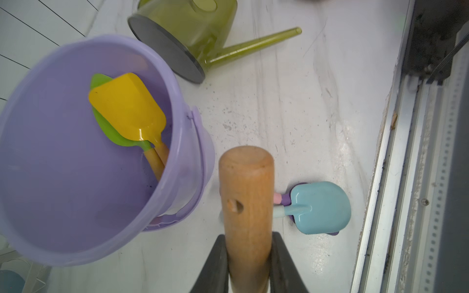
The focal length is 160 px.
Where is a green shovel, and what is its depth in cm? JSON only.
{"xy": [106, 127], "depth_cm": 21.5}
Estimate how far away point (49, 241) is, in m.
0.16
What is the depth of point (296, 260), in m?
0.27
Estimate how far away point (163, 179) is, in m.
0.13
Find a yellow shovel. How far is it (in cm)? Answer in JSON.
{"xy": [127, 106], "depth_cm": 19.9}
